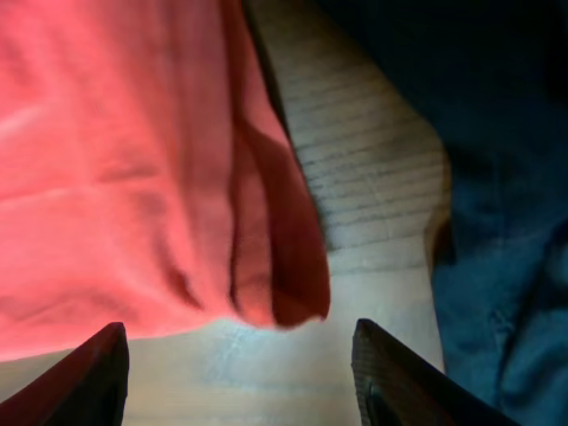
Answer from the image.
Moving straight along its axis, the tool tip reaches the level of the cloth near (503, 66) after 0.021 metres.
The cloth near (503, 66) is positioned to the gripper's right.
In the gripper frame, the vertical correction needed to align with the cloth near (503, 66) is 0.065 metres up.
